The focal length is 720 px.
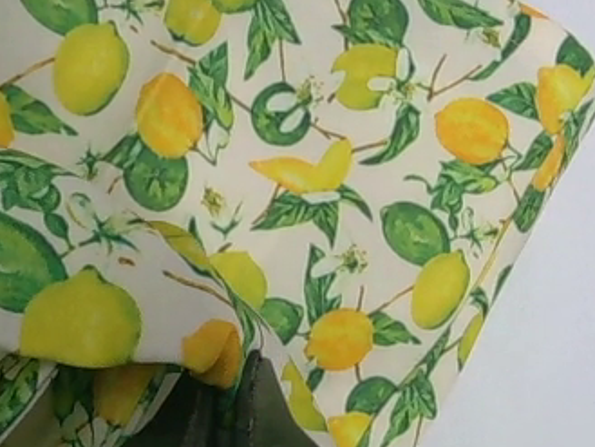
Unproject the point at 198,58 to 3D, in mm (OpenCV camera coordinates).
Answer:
(-29, -47, 207)

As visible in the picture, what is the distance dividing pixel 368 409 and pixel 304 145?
0.286ft

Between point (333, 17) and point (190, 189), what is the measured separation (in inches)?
2.84

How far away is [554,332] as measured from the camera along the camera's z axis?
27.7 cm

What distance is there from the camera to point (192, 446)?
94mm

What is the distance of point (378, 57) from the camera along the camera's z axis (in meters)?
0.231

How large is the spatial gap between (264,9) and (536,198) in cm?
10.9

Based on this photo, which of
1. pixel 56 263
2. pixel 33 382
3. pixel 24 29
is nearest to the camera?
pixel 56 263

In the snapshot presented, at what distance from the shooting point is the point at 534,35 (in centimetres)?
24.4

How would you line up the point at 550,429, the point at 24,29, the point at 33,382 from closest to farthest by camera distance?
the point at 33,382, the point at 24,29, the point at 550,429

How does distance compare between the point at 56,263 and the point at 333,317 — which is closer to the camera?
the point at 56,263

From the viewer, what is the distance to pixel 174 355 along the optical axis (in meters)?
0.113

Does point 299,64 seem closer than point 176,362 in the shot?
No

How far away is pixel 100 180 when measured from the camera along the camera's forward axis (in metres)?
0.194

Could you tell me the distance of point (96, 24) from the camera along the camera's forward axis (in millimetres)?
198

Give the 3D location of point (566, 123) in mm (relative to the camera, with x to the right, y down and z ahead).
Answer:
(90, -33, 249)

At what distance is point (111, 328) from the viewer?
10.7 cm

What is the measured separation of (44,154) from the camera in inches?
7.49

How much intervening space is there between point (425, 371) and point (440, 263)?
0.037 metres

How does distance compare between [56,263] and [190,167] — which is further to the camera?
[190,167]

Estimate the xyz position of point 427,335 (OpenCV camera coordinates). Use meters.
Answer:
(0.042, 0.036, 0.232)

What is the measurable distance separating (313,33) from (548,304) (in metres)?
0.137
